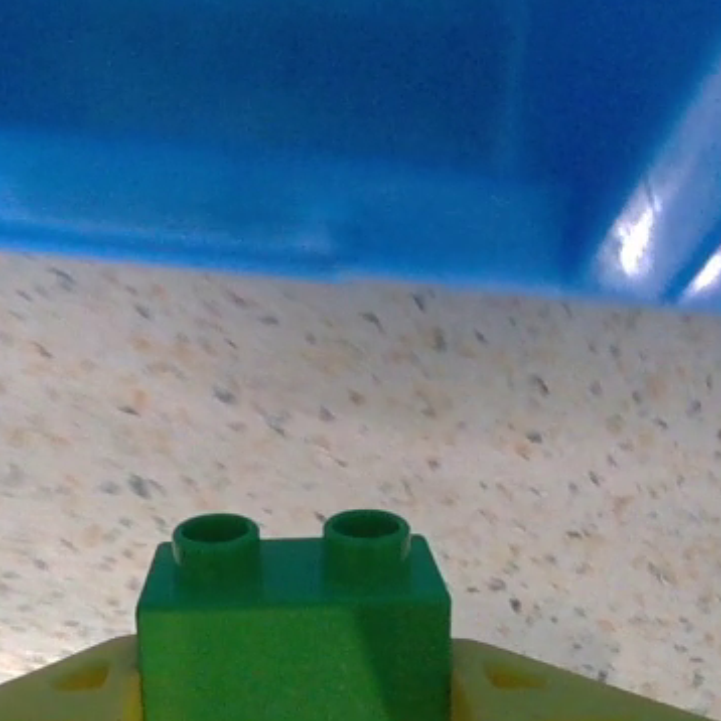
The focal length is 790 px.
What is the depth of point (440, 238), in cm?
10.1
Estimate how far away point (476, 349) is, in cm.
15.8
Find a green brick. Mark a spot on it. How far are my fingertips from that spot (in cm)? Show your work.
Where the fingertips would meet: pixel (298, 681), depth: about 9.3 cm
Green brick: pixel (295, 653), depth: about 7.8 cm
Ahead = object depth - fingertip depth = 7.8 - 9.3 = -1.5 cm
Right of the fingertips: about -0.1 cm
Down from the fingertips: about -0.8 cm
Straight-line distance = sqrt(ahead^2 + right^2 + down^2) = sqrt((-1.5)^2 + (-0.1)^2 + (-0.8)^2) = 1.7 cm
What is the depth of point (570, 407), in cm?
15.9
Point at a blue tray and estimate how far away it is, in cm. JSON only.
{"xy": [639, 99], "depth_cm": 8.4}
